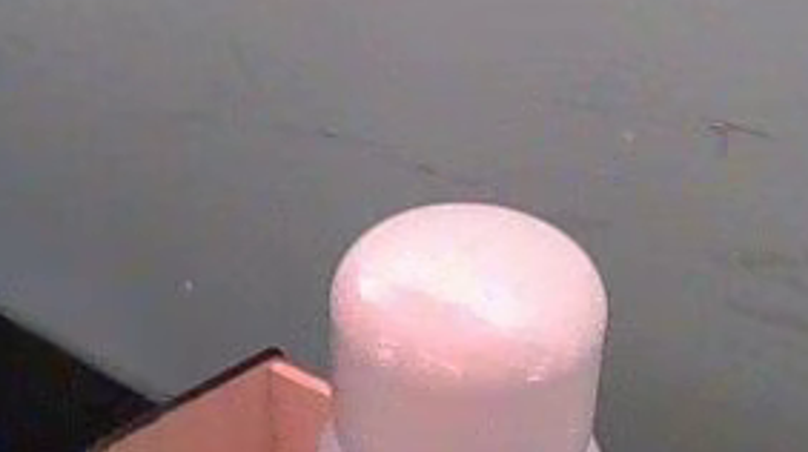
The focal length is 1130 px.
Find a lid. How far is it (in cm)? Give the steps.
Pixel: (468, 304)
Edge pixels: (333, 357), (600, 357)
Span in pixels = 600 − 333 = 267 px
Actual span ≈ 3.1 cm
Distance from the camera = focal length × actual span / span in pixels = 1130 × 3.1 / 267 = 13.1 cm
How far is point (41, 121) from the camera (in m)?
0.611
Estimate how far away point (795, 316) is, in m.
0.356
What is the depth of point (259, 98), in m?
0.490
